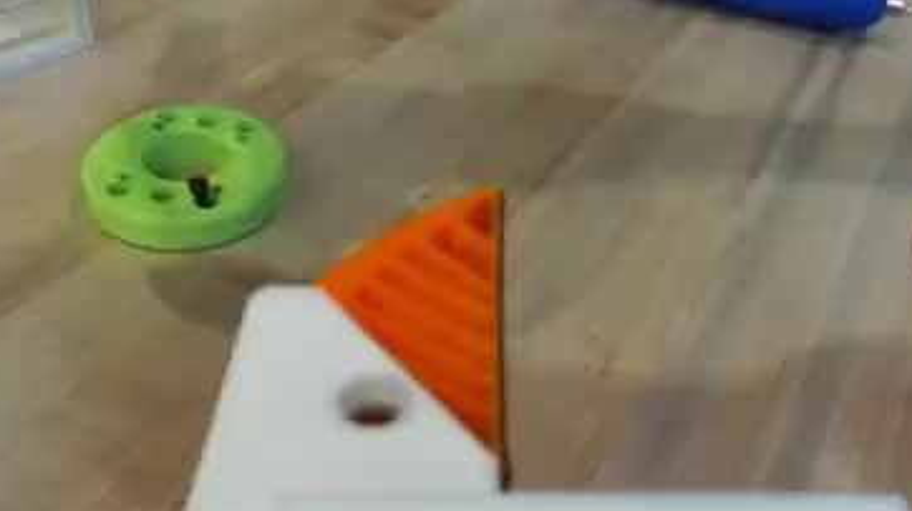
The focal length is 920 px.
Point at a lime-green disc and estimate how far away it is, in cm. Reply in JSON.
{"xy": [177, 154], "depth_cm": 43.1}
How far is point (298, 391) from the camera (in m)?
0.135
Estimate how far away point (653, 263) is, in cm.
42.3
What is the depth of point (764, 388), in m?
0.370
